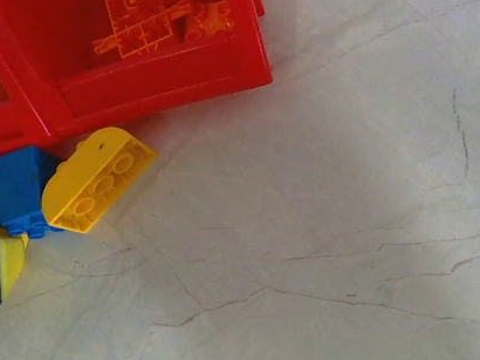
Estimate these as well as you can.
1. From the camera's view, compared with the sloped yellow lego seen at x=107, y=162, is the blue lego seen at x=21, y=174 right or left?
Left
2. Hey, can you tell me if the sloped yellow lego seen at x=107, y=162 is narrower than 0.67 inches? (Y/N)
N
